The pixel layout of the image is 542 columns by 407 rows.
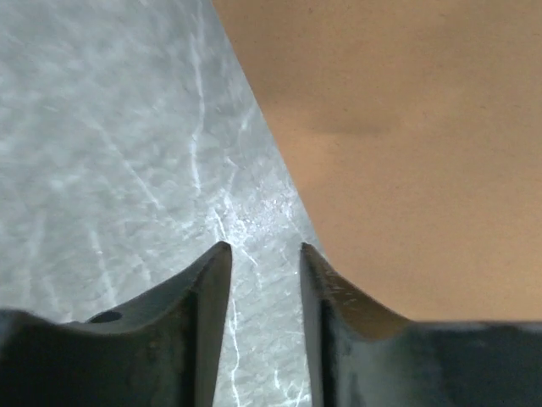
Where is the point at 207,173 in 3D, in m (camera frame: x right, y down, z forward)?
(-0.048, -0.023, 0.278)

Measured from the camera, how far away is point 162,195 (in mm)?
285

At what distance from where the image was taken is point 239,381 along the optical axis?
374 mm

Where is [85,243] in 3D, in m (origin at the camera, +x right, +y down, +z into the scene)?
(-0.153, 0.033, 0.303)

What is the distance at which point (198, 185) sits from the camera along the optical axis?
282 millimetres

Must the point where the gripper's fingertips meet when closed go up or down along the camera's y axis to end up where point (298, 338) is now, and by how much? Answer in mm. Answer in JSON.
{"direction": "down", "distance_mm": 112}

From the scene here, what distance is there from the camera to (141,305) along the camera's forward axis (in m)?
0.084

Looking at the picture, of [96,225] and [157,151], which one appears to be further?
[96,225]

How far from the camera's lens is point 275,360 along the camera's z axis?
362 mm

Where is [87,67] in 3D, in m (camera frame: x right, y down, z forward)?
(-0.122, -0.091, 0.246)

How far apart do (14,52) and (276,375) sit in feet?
1.145

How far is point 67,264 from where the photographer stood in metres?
0.311

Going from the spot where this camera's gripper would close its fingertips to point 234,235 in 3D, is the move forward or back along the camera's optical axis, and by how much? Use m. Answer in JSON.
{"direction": "forward", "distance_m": 0.152}

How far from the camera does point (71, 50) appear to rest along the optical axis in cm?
24.1

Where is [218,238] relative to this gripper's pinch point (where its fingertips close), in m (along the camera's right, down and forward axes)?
(-0.041, 0.011, 0.153)

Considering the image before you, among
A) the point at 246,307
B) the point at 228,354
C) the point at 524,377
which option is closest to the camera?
the point at 524,377

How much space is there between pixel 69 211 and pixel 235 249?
13.4cm

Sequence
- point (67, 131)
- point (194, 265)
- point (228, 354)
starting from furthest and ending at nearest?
1. point (228, 354)
2. point (67, 131)
3. point (194, 265)

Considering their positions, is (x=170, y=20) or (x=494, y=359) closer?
(x=494, y=359)

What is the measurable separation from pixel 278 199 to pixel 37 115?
0.182 m

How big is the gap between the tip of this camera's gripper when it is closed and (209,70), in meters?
0.151

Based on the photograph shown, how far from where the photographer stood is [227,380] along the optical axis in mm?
373

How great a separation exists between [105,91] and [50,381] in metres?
0.250

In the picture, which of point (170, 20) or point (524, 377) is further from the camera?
point (170, 20)

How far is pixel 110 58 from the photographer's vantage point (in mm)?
244

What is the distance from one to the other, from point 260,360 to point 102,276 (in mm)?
170

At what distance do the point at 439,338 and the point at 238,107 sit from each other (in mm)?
242
